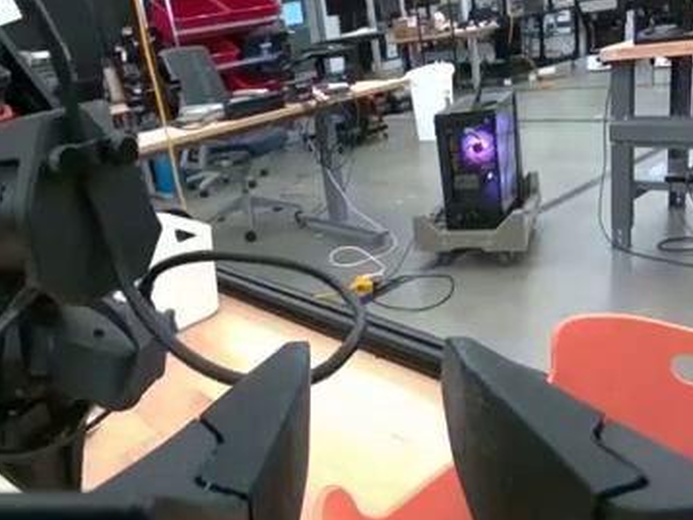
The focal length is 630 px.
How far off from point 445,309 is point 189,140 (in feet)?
4.957

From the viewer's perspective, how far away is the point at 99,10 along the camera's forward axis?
178.44 inches

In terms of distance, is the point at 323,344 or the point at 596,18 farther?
the point at 596,18

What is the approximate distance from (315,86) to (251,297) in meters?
3.110

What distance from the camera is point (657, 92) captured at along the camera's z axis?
3022 mm

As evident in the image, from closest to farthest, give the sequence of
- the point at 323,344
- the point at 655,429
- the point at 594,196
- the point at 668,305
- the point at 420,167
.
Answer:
the point at 655,429 < the point at 323,344 < the point at 668,305 < the point at 594,196 < the point at 420,167

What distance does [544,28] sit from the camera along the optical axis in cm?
532.7

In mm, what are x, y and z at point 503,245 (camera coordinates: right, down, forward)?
(744, -70, 3041)

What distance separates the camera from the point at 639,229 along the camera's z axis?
10.442 feet

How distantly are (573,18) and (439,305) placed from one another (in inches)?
147.27

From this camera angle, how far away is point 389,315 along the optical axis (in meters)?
2.726

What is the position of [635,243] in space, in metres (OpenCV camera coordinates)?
(1.357, -0.078, 3.023)

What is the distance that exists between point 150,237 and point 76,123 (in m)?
0.055

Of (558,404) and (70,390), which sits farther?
(70,390)

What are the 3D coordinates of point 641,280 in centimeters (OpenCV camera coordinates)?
(122.1, 8.5, 267.0)

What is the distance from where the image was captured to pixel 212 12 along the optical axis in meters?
4.373

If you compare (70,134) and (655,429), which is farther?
(655,429)

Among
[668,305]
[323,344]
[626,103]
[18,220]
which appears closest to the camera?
[18,220]

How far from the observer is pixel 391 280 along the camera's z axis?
10.192 ft

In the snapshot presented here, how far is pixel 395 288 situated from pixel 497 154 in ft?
2.554

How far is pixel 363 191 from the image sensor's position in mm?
4656

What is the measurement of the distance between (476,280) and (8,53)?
2.779 m

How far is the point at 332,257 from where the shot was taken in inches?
139.30
